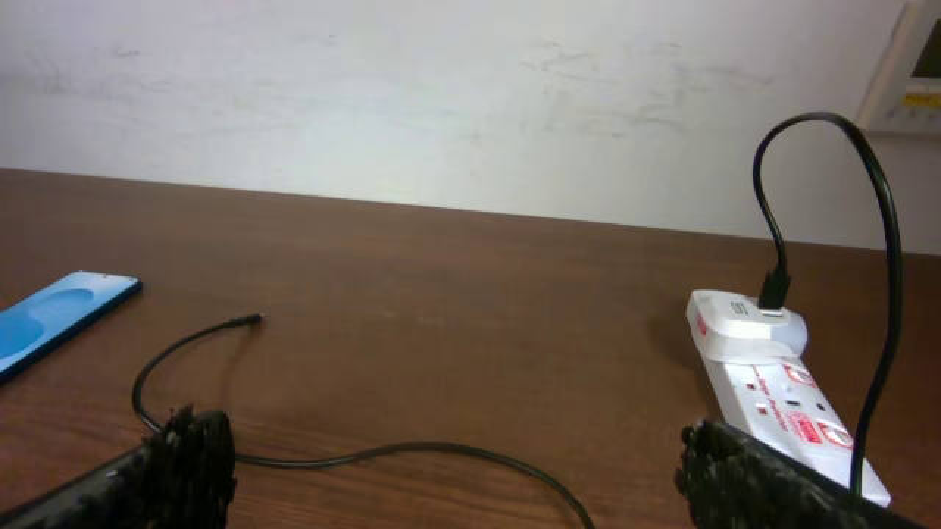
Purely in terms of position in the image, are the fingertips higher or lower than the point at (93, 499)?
higher

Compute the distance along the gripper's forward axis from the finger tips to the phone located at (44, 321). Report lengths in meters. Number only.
0.255

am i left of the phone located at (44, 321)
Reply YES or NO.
NO

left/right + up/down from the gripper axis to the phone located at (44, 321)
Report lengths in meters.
left: 0.344, down: 0.131

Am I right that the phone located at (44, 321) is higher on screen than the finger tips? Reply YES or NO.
YES

